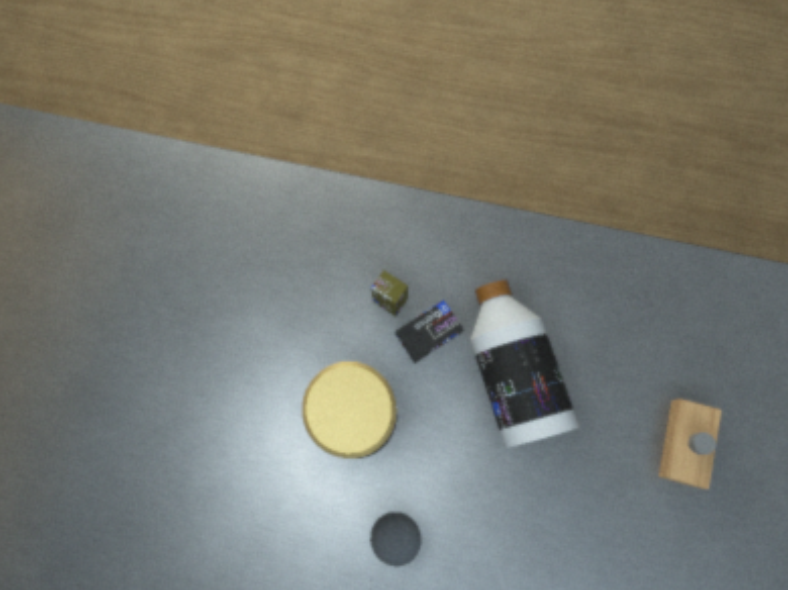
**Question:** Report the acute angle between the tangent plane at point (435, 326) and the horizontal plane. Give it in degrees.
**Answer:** 0°.

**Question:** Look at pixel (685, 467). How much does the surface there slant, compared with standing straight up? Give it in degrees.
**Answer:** 89°.

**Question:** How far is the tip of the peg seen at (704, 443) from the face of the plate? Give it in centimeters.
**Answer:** 1.5 centimeters.

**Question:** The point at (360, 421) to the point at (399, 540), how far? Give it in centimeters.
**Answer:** 11.7 centimeters.

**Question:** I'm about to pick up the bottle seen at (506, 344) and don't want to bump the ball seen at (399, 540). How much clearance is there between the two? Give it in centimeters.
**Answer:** 9.7 centimeters.

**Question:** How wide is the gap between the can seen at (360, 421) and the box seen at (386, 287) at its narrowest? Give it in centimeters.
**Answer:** 5.9 centimeters.

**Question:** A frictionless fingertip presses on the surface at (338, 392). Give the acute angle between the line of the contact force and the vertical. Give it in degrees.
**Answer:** 0°.

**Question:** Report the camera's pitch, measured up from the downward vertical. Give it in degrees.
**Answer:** 11°.

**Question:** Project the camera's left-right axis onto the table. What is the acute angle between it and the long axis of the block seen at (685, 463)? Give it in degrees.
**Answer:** 75°.

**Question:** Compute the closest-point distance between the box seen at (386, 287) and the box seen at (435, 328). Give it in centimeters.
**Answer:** 1.3 centimeters.

